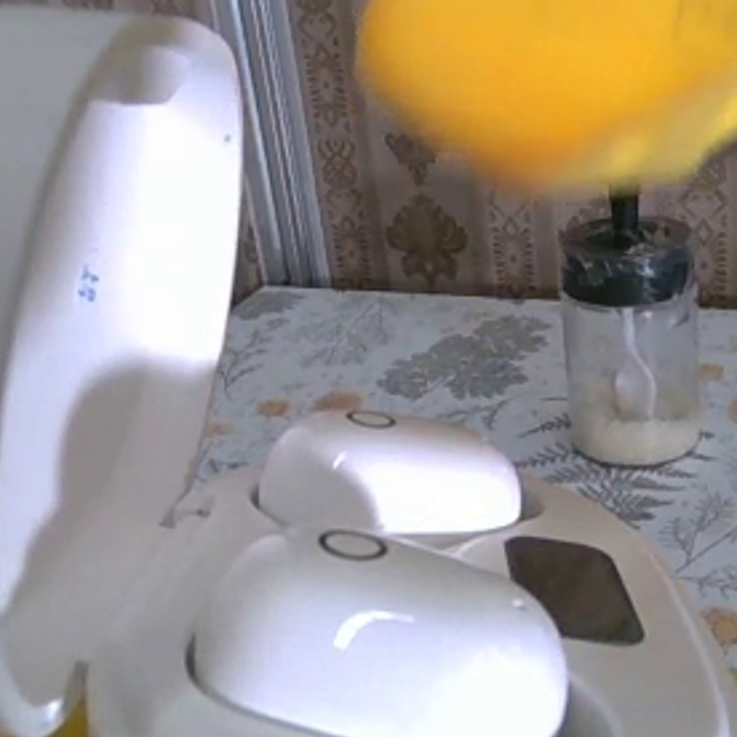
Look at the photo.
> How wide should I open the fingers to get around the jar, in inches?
2.5 in
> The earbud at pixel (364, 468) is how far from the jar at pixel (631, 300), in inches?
16.1 in
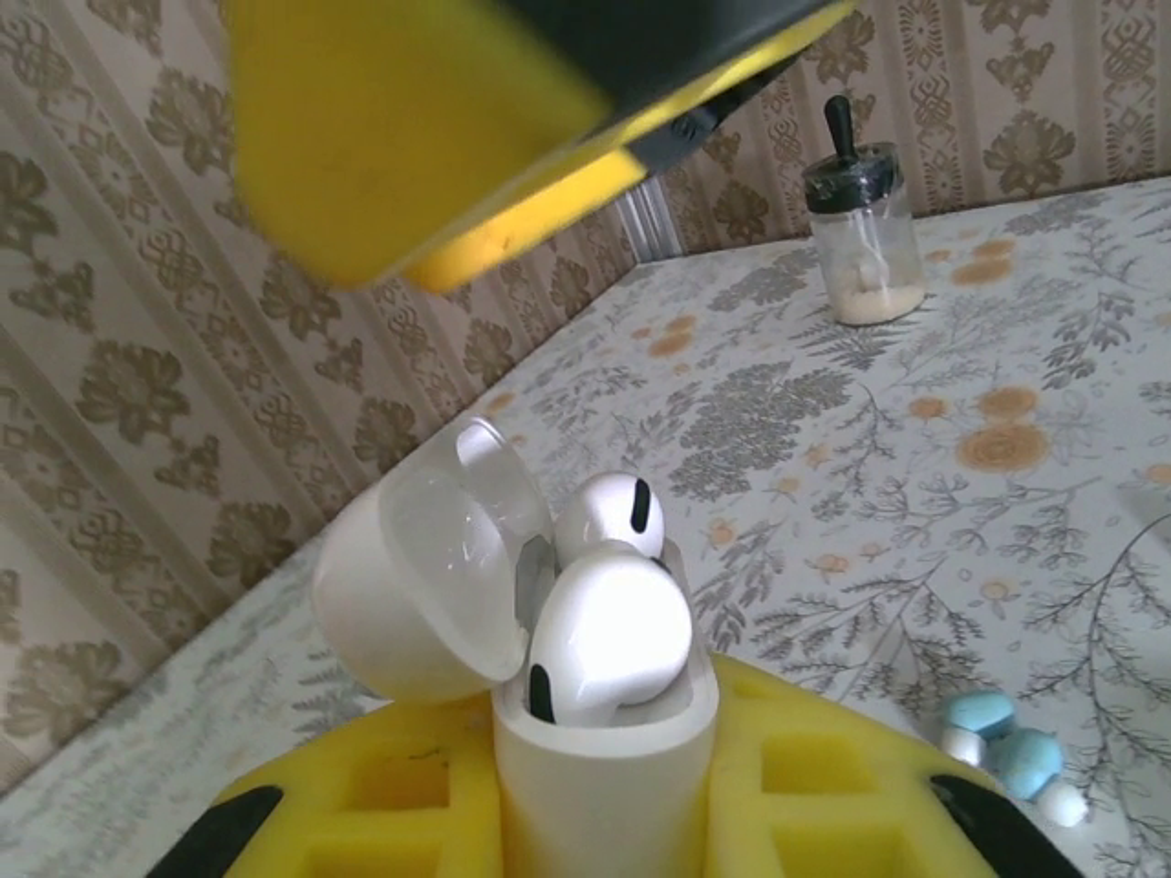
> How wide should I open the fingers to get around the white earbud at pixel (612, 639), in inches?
0.5 in
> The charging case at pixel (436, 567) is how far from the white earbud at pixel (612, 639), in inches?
0.7 in
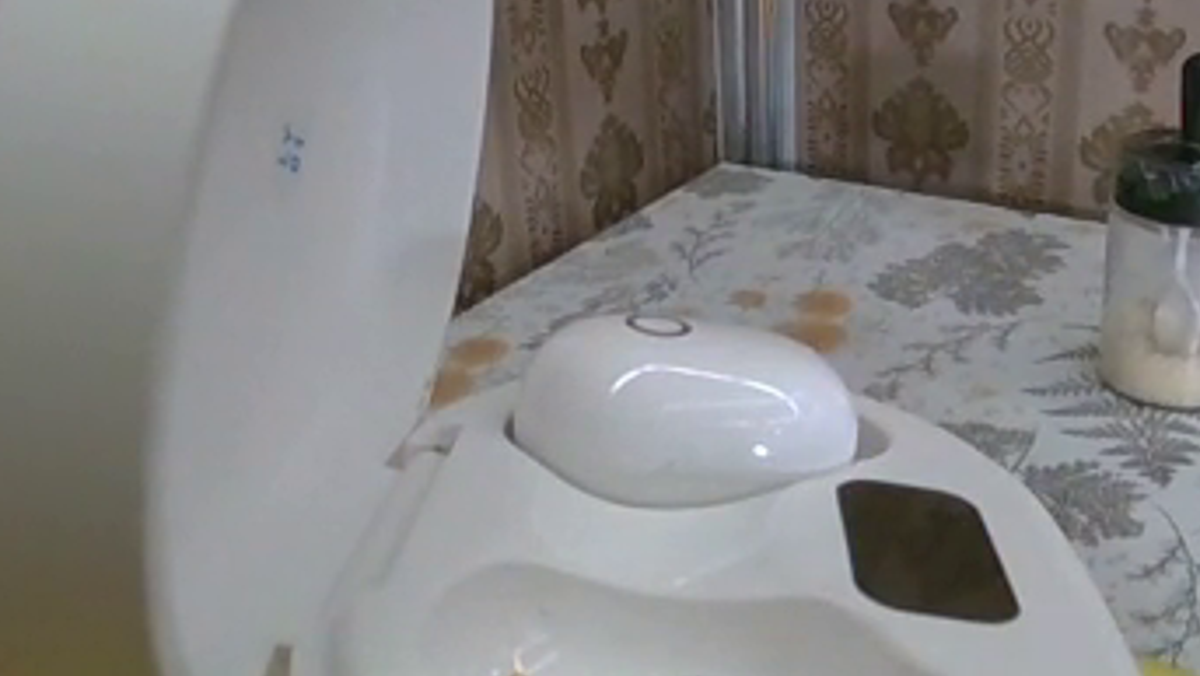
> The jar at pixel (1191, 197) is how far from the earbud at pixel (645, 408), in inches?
20.5 in
